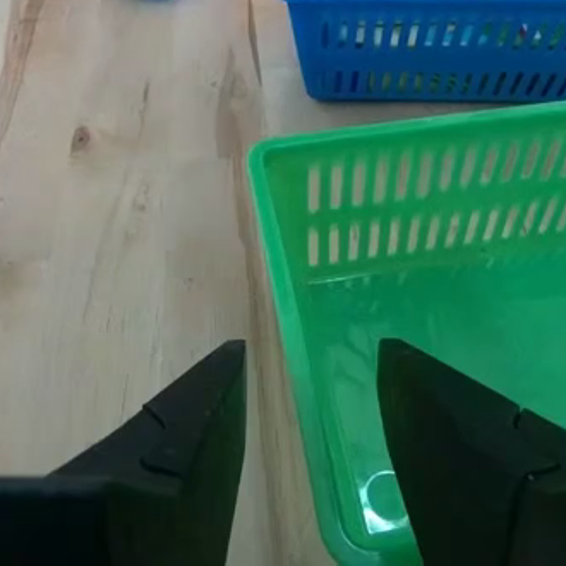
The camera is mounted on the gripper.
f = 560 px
Q1. which way to nudge the arm for the green basket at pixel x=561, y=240, left or right
A1. Right

Q2. How far forward along the tool axis does the green basket sit relative to the gripper's fingertips? Round it.
A2. Approximately 9cm

